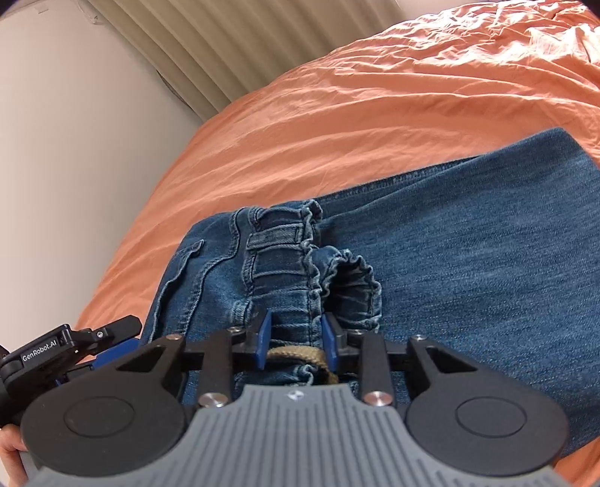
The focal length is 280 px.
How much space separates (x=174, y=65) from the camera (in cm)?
133.4

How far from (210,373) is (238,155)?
49.5 centimetres

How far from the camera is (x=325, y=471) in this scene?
0.036 meters

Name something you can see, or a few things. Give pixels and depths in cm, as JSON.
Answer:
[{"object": "gathered elastic waistband", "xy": [300, 262], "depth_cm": 15.1}, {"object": "long leg panel", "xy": [487, 262], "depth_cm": 14.8}, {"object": "tan drawstring", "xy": [296, 354], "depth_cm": 12.1}, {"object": "white wall", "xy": [75, 149], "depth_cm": 92.9}, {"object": "orange bedspread", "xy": [375, 112], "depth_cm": 31.9}]

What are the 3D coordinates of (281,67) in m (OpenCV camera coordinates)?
(-0.084, -1.010, 1.293)

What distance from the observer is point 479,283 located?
144 millimetres

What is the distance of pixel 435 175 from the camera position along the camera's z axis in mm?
198

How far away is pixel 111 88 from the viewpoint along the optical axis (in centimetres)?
110.6

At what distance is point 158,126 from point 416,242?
1.643 metres

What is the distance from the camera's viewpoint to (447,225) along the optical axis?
0.597ft

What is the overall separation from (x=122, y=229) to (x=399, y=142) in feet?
4.062

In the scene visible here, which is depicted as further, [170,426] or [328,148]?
[328,148]

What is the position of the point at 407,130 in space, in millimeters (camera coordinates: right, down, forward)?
(123, -137, 276)

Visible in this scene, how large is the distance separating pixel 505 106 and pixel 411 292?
0.227m

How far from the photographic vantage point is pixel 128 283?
1.531 ft

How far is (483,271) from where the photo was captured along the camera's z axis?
147 mm

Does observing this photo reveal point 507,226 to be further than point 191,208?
No

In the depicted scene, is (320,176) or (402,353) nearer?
(402,353)
